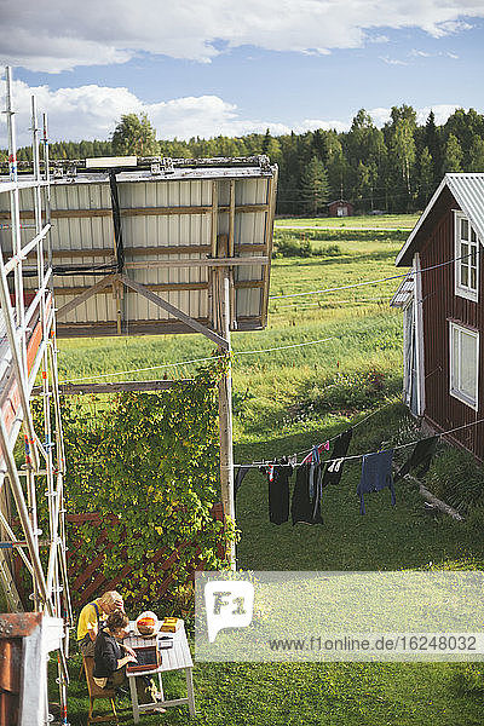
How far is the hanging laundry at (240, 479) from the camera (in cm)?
1048.4
